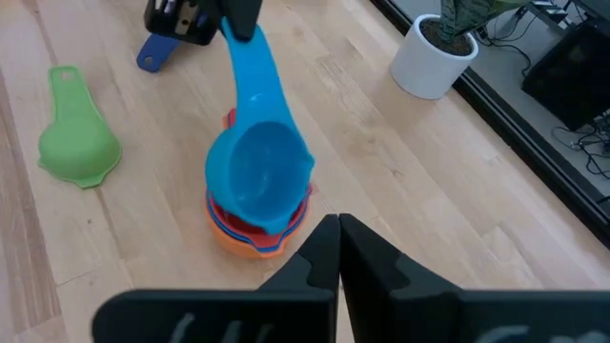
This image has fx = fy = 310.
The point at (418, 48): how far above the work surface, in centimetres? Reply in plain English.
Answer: Its height is 5.9 cm.
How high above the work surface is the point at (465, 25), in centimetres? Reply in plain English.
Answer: Its height is 10.5 cm.
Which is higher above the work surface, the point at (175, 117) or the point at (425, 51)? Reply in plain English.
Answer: It's the point at (425, 51).
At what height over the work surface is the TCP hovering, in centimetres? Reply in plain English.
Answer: The drop is 17.8 cm.
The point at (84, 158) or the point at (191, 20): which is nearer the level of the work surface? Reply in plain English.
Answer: The point at (84, 158) is lower.
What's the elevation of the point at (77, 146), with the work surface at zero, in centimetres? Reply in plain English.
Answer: It's 2.7 cm up.
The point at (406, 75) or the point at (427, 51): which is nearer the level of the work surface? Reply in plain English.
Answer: It's the point at (406, 75).
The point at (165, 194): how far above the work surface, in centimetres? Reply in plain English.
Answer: It's 0.0 cm up.
